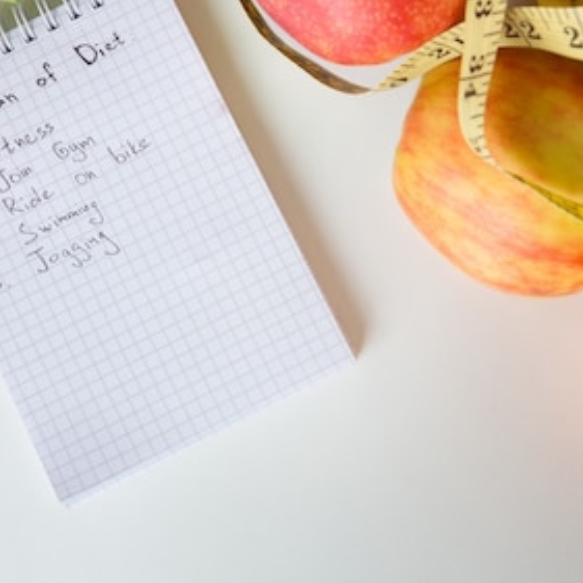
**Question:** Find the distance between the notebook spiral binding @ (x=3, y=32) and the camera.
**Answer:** About 58.7cm.

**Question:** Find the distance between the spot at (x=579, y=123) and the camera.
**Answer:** About 54.2cm.

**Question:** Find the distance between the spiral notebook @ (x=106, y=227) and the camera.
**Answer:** About 58.4cm.

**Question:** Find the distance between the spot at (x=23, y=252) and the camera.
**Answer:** About 58.5cm.

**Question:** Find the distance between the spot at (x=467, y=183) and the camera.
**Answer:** About 54.4cm.

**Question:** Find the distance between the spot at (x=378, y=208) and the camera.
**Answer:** About 58.0cm.

